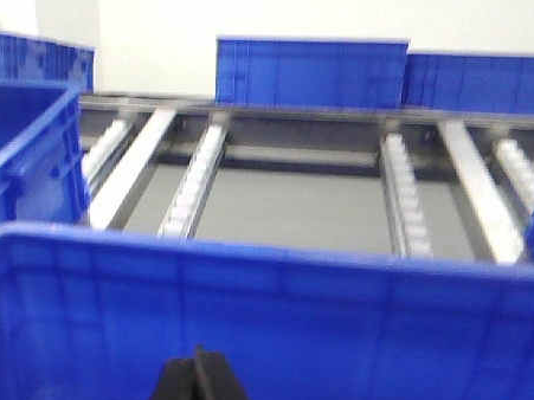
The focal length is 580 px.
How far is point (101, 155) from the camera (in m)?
0.946
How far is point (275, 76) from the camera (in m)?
1.382
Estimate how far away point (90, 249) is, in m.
0.409
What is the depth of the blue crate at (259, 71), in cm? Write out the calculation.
Physical size ≈ 42.6 cm
Opposite edges: (217, 71), (403, 76)
Apparent size = sqrt((403 - 217)^2 + (76 - 71)^2) = 186 px
Depth = focal length * physical size / apparent size = 580 * 42.6 / 186 = 132.8 cm
